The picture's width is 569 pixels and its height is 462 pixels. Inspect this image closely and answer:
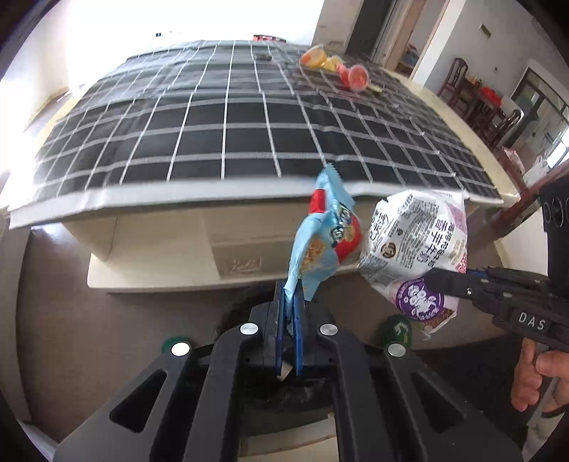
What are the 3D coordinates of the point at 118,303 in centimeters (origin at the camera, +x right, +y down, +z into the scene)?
(-47.6, 19.3, 45.6)

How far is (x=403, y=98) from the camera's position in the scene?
1.400 feet

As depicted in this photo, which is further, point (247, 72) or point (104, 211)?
point (247, 72)

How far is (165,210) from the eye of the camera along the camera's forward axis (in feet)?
0.528

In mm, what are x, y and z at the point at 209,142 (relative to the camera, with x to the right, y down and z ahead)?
(-78, -91, 191)

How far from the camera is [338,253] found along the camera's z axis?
141mm

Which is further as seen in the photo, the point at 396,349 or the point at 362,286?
the point at 362,286

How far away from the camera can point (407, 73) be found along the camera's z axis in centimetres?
286.0

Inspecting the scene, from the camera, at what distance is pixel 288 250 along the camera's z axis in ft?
1.262

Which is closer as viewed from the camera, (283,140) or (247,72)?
(283,140)

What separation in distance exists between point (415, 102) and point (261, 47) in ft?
1.490

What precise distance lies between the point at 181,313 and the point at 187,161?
45.8 cm

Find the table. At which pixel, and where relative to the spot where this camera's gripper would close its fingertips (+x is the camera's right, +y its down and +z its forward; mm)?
[160,231], offset (-324, -44, 357)

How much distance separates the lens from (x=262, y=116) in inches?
8.87

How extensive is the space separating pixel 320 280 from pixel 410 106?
1.698 feet

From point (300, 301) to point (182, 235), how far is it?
18.97 inches

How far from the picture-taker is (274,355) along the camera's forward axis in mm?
70

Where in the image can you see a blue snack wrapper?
[322,235]

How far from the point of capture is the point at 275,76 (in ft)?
1.011
